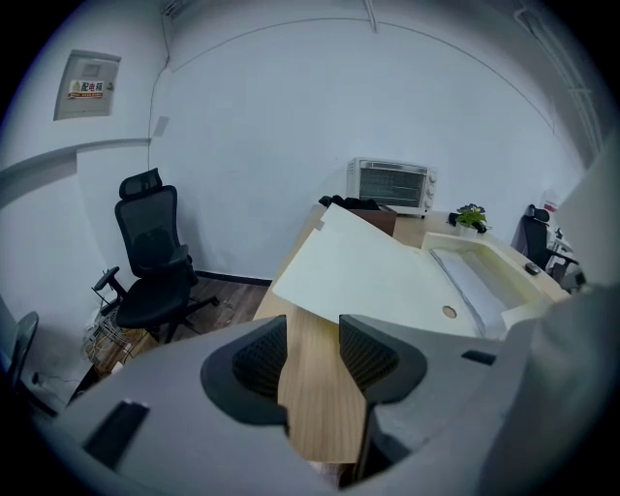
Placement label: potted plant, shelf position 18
Distance of the spot at (379, 265) from the lens? Report lengths in metres. Roughly is fine. Just the number.
0.22
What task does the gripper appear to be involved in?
The gripper is held open above a table with a large pale box or panel on it, but no specific task is evident.
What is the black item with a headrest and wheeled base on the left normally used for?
Sitting at a desk
camera to the toaster oven at (390, 186) distance pls
Report lengths in metres. Roughly is fine. Just the number.
0.61
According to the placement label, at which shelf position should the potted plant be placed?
Shelf position 18
I'm wondering how far the spot at (325, 344) is from the toaster oven at (390, 186). Report lengths in metres. Roughly is fine. Just the number.
0.69
Estimate how far from the lens the spot at (325, 344) is. Report lengths in metres. Roughly is fine. Just the number.
0.16
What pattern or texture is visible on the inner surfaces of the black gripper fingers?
Closely spaced ridges
